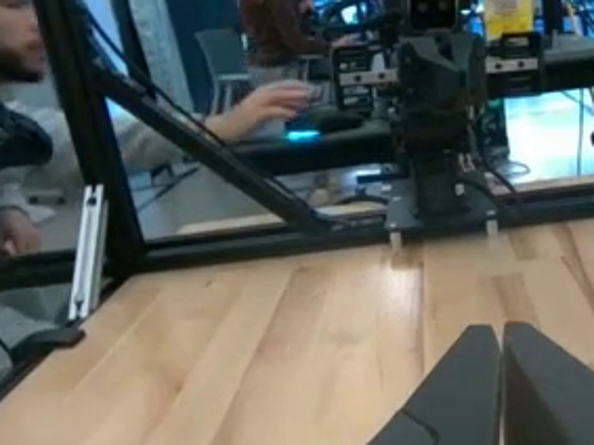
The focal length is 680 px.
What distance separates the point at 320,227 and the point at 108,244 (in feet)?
0.756

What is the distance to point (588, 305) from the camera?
1.728ft

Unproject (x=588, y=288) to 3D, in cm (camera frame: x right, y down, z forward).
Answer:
(24.8, 5.7, 55.4)

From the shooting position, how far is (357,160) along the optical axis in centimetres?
109.3

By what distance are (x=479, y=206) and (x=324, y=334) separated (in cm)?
26.5

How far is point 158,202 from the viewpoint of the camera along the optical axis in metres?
0.846

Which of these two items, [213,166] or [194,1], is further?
[194,1]

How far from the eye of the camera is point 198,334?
0.630 meters

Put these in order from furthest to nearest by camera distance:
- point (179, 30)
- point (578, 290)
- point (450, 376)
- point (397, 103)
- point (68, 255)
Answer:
1. point (179, 30)
2. point (68, 255)
3. point (397, 103)
4. point (578, 290)
5. point (450, 376)

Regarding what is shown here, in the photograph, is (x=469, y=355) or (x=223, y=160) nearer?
(x=469, y=355)

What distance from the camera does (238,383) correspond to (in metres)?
0.532

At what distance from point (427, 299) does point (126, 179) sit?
381 millimetres

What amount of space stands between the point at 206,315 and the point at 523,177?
0.417 metres

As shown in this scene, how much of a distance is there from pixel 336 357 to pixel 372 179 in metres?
0.534

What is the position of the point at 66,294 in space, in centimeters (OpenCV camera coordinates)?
(-24.0, 7.8, 80.0)

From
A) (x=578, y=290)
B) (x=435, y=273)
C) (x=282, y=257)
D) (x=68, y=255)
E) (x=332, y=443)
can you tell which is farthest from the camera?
(x=68, y=255)

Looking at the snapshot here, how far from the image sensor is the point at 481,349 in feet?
0.300

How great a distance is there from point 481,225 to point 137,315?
359mm

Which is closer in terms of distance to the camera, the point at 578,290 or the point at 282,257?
the point at 578,290

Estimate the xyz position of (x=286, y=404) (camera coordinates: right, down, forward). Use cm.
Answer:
(-0.6, 12.6, 48.7)

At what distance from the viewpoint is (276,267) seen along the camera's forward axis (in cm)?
74.9

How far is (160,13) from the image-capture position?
4.114m

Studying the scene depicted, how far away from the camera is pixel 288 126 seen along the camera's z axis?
1182mm
